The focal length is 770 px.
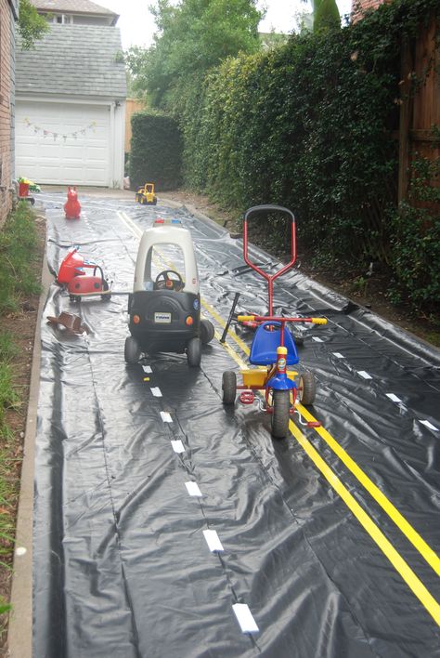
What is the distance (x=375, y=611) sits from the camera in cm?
429

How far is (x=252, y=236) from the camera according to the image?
17.8 m

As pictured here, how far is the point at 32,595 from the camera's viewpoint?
425 cm

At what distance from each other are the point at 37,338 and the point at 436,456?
16.1 ft

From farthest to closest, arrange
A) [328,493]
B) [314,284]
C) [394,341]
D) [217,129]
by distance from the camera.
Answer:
[217,129]
[314,284]
[394,341]
[328,493]

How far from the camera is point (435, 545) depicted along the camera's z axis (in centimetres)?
502

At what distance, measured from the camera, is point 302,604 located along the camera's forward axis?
14.1 ft

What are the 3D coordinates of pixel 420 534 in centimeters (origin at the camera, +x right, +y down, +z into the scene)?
(134, 137, 515)

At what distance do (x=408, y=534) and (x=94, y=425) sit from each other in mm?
2960

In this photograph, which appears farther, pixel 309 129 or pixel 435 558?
pixel 309 129

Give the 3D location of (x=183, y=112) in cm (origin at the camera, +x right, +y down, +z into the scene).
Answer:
(-136, -798, 2867)

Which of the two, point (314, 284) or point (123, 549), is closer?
point (123, 549)

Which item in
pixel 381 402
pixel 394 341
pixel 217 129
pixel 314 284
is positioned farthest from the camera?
pixel 217 129

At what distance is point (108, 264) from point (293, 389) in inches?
319

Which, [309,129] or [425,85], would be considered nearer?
[425,85]

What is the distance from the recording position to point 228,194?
21.5 meters

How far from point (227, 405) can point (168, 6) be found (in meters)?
32.5

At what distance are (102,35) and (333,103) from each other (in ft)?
66.1

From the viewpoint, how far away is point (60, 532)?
496 centimetres

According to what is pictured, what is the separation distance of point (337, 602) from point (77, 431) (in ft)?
10.1

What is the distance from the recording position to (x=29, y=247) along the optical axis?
14219 mm

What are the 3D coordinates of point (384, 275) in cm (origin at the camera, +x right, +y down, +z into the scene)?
(261, -85, 1228)

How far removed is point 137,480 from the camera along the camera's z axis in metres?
5.78
